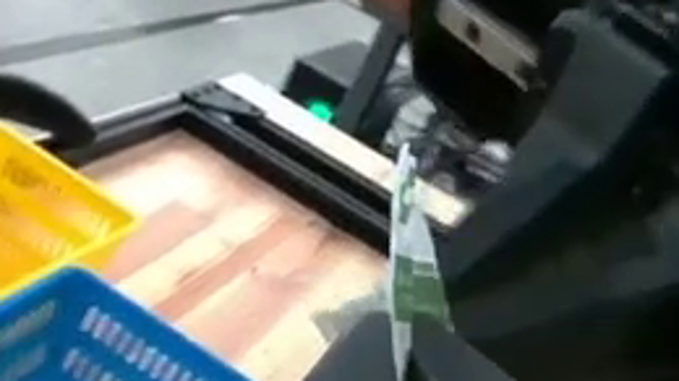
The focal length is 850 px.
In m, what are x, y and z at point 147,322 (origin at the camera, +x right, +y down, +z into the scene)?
(-0.092, 0.063, 0.401)

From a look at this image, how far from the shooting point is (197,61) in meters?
3.174

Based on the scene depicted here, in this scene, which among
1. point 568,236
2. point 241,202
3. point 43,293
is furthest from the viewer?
point 241,202

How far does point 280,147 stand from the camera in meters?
0.751

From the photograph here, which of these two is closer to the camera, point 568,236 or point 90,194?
point 568,236

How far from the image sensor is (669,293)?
14.6cm

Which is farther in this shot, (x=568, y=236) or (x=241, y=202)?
(x=241, y=202)

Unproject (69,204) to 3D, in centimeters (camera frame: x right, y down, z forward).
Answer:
(-15.6, 0.9, 48.1)

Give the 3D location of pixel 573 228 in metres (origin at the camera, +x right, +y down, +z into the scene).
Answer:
(0.045, 0.007, 0.164)

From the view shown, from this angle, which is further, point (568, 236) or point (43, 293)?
point (43, 293)

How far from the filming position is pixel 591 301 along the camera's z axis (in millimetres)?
145

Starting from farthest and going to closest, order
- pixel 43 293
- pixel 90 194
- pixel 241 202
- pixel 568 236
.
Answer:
pixel 241 202 → pixel 90 194 → pixel 43 293 → pixel 568 236

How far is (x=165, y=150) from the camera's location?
2.224 feet

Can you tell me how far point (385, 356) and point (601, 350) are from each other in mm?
75

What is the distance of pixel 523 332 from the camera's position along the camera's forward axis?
5.60 inches

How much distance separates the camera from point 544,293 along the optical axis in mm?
147

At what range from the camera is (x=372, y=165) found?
80.7 cm

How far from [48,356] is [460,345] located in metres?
0.364

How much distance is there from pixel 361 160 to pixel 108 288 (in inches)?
16.58

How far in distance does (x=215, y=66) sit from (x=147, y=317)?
9.418ft

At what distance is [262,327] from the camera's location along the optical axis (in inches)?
20.94

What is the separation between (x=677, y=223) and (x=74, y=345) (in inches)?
13.09

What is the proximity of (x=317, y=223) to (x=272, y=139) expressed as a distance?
0.108m
